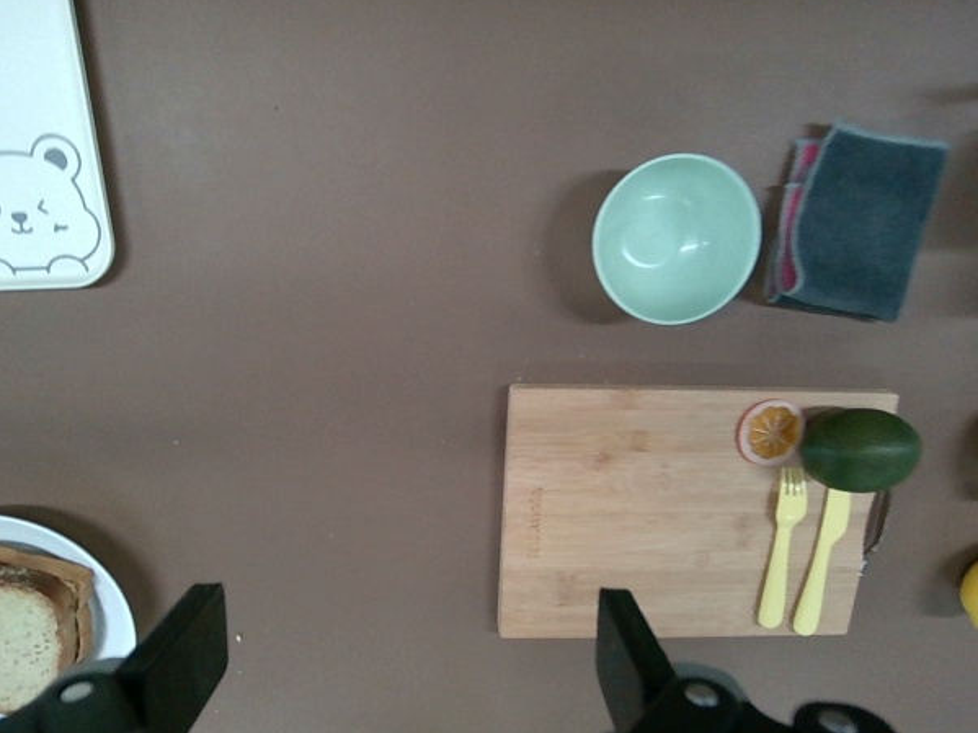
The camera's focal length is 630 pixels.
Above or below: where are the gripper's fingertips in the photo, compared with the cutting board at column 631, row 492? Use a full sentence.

The gripper's fingertips appear below the cutting board at column 631, row 492 in the photo.

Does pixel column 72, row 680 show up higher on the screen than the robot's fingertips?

No.

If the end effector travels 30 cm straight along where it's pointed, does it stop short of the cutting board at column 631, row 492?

yes

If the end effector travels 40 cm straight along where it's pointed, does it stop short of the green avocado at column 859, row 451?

no

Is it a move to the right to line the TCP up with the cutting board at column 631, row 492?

yes

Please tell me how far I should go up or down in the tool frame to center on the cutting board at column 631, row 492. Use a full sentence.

In the end effector's frame, the vertical correction needed to align with the cutting board at column 631, row 492 is 3.3 in down.

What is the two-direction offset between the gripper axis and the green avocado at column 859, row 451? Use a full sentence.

The sideways and vertical offset from the gripper's axis to the green avocado at column 859, row 451 is 12.5 in to the right and 1.4 in down.

